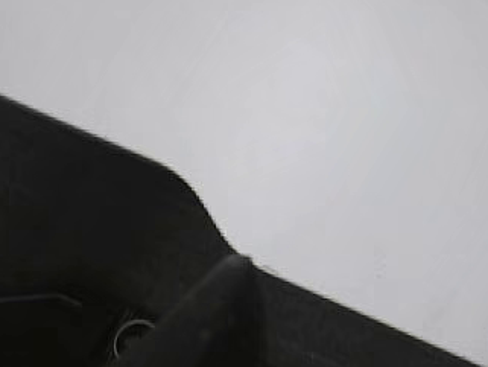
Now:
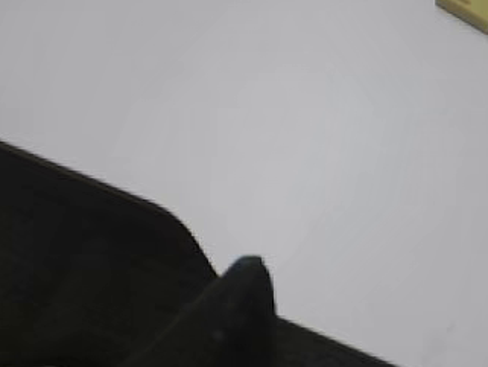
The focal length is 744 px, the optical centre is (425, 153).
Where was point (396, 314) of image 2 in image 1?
[397, 278]
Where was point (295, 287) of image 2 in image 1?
[297, 249]
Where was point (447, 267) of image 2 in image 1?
[450, 232]
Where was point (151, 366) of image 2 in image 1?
on the gripper
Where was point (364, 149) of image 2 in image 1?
[367, 110]
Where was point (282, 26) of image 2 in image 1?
out of view
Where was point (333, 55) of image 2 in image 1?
[337, 10]
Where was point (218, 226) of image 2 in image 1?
[219, 185]
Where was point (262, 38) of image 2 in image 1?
out of view
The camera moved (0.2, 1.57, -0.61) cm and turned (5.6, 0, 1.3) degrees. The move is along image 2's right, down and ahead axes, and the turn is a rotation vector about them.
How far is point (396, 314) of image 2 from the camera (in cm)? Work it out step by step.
Match in image 1: (397, 278)
Lens distortion: small
Corrected for the turn = (397, 278) rotated by (-5.6, 0, -1.3) degrees = (400, 355)
Parallax in y = 355 − 314 = 41 px
Pixels from centre = 355 − 153 = 202 px
Depth = (focal length × move down − pixels from centre × move ahead) ÷ parallax = (744 × 1.57 − 202 × (-0.61)) ÷ 41 = (1168.08 − (-123.22)) ÷ 41 = 1291.3 ÷ 41 = 31.5 cm
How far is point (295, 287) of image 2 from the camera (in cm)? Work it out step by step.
Match in image 1: (297, 249)
Lens distortion: small
Corrected for the turn = (297, 249) rotated by (-5.6, 0, -1.3) degrees = (298, 327)
Parallax in y = 327 − 287 = 40 px
Pixels from centre = 327 − 153 = 174 px
Depth = (focal length × move down − pixels from centre × move ahead) ÷ parallax = (744 × 1.57 − 174 × (-0.61)) ÷ 40 = (1168.08 − (-106.14)) ÷ 40 = 1274.22 ÷ 40 = 31.9 cm
